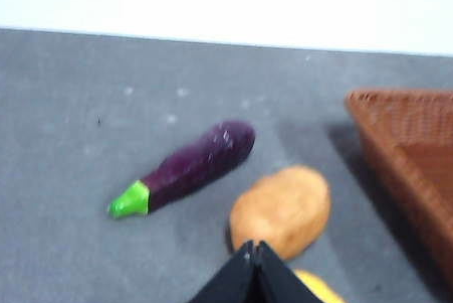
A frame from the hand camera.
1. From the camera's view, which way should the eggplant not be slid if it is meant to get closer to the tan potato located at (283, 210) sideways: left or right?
Left
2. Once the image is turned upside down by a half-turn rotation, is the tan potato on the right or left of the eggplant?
Left
